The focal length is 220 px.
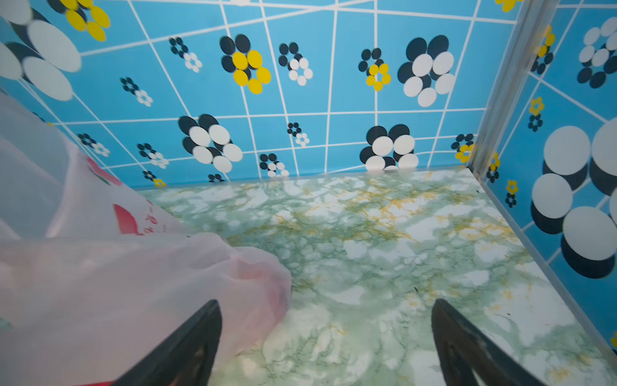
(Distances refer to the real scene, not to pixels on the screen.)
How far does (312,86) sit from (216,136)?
29.5 centimetres

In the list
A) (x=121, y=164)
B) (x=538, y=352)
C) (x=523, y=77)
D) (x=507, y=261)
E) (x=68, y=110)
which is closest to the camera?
(x=538, y=352)

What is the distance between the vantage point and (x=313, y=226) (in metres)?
0.478

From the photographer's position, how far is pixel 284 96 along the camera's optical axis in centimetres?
52.4

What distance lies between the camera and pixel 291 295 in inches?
14.68

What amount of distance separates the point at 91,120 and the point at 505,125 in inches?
40.85

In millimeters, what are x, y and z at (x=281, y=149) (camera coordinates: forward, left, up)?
(609, 109, 104)

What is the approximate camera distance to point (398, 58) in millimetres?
466

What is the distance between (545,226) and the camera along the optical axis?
411mm

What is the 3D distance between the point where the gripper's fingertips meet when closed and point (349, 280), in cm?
30.7

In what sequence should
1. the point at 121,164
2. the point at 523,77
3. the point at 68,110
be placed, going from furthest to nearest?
1. the point at 121,164
2. the point at 68,110
3. the point at 523,77

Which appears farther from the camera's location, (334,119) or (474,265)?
(334,119)

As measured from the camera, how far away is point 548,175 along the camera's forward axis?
1.318 feet

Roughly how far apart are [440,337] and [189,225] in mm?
567

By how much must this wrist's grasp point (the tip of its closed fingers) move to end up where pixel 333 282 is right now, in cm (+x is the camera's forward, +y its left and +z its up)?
(28.6, -2.2, -10.4)

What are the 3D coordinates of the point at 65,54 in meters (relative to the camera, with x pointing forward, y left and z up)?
(0.474, 0.562, 0.275)

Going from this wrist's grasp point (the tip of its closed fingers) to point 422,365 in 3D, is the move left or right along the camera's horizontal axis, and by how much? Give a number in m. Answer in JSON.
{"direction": "right", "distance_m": 0.135}

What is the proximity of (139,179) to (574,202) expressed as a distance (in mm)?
1054

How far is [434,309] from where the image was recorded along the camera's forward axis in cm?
9.0

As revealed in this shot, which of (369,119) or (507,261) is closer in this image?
(507,261)

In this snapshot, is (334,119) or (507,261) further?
(334,119)

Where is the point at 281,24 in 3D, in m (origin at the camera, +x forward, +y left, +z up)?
(0.439, 0.081, 0.314)

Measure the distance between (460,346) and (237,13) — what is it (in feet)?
1.845

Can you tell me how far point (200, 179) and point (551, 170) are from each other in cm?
85.1

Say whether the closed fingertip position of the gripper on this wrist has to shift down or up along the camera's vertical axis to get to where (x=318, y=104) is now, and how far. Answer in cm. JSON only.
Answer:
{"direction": "up", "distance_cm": 24.5}

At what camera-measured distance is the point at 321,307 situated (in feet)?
1.159

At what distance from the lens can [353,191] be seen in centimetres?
54.3
